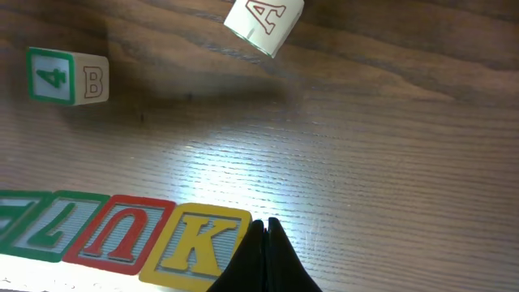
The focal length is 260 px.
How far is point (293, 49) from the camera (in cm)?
15.9
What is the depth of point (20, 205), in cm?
10.9
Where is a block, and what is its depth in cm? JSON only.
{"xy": [69, 74], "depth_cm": 14.7}
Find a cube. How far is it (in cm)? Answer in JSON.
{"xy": [262, 20], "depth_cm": 13.0}
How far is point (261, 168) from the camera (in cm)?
18.1
